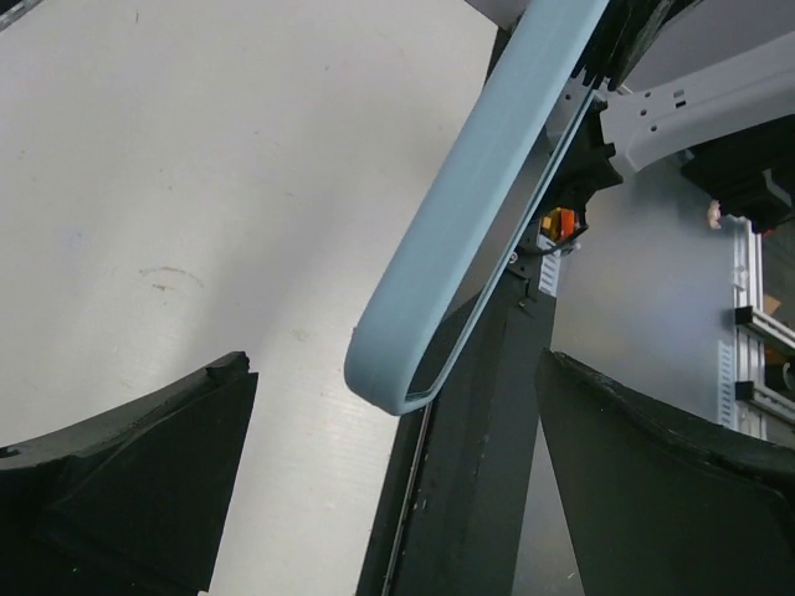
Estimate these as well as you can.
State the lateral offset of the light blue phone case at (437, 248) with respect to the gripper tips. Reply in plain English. Approximately 7 mm right.
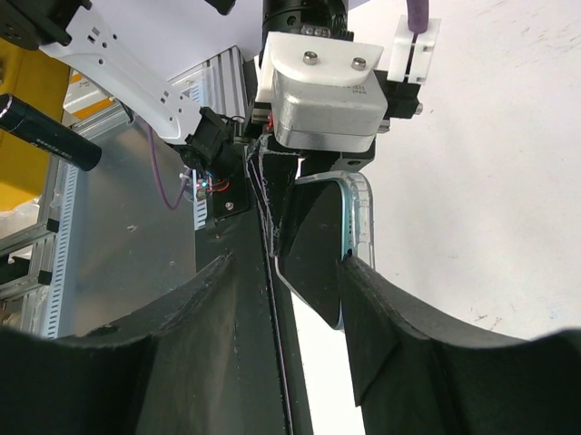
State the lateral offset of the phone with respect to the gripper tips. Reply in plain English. Approximately 20 mm right.
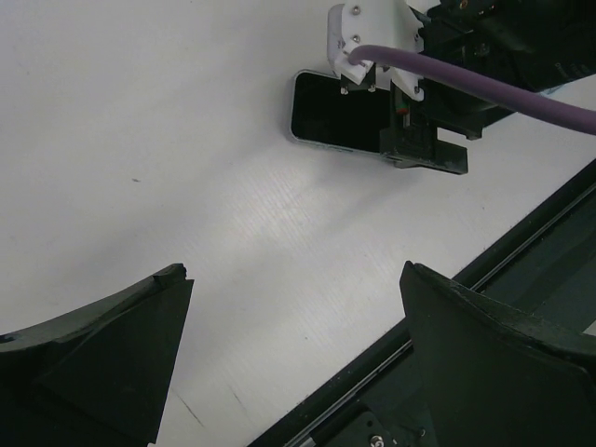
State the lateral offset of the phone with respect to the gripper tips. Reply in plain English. Approximately 33 mm right.
